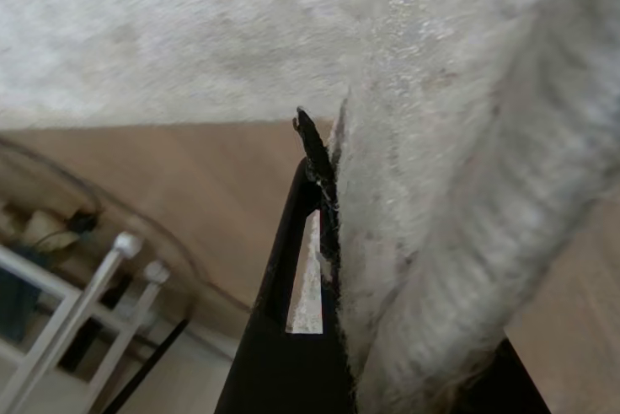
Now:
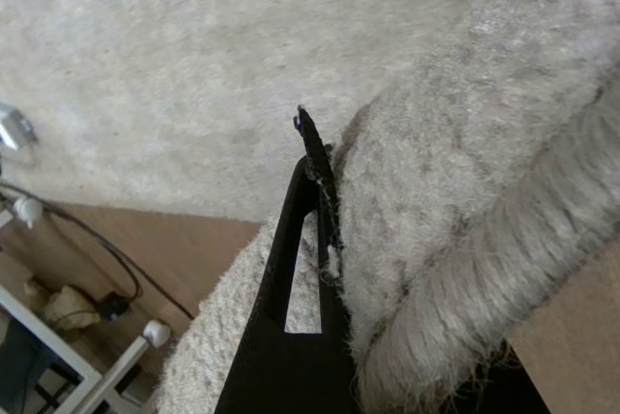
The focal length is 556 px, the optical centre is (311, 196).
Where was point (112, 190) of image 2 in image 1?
[31, 110]
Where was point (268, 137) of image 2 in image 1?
[147, 31]
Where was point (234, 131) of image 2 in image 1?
[113, 30]
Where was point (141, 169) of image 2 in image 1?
[46, 84]
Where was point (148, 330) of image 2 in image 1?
[120, 242]
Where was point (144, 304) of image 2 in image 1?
[111, 218]
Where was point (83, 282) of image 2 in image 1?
[52, 204]
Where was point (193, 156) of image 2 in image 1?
[86, 63]
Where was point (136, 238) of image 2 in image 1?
[75, 156]
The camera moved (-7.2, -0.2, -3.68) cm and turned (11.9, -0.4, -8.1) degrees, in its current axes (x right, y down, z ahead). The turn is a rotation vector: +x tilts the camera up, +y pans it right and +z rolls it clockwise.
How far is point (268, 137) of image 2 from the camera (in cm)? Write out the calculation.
Same point in image 1: (147, 31)
Lens distortion: small
Corrected for the turn = (147, 31) rotated by (-11.9, 0.4, 8.1) degrees = (174, 131)
Parallax in x = 174 - 268 = -94 px
Pixels from centre = 174 - 311 = -137 px
Depth = (focal length × move right - pixels from centre × move ahead) / parallax = (556 × (-7.2) - (-137) × (-3.68)) / (-94) = (-4003.2 - 504.16) / (-94) = -4507.36 / (-94) = 48.0 cm
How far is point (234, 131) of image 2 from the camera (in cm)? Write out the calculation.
Same point in image 1: (113, 30)
Lens distortion: small
Corrected for the turn = (113, 30) rotated by (-11.9, 0.4, 8.1) degrees = (142, 126)
Parallax in x = 142 - 234 = -92 px
Pixels from centre = 142 - 311 = -169 px
Depth = (focal length × move right - pixels from centre × move ahead) / parallax = (556 × (-7.2) - (-169) × (-3.68)) / (-92) = (-4003.2 - 621.92) / (-92) = -4625.12 / (-92) = 50.3 cm
